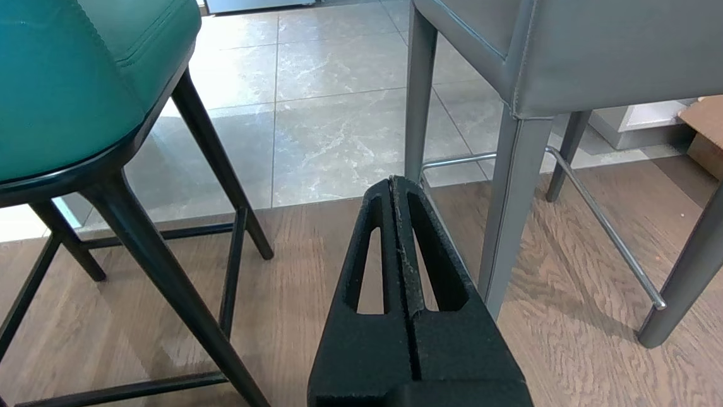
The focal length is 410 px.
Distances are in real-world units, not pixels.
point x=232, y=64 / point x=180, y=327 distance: 1.34 meters
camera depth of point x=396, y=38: 1.96 meters
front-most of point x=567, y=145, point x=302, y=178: point x=567, y=145
